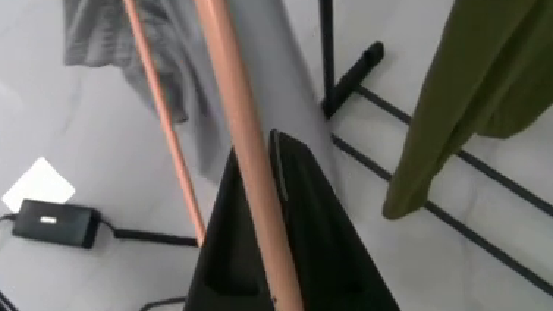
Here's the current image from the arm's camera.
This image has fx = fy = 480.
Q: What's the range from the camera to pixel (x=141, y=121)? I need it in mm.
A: 1250
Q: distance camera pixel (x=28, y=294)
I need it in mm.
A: 1097
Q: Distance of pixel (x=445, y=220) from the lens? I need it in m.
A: 1.075
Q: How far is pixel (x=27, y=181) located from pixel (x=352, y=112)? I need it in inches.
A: 34.7
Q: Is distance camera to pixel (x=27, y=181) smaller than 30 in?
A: no
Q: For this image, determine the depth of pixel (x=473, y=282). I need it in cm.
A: 102.9
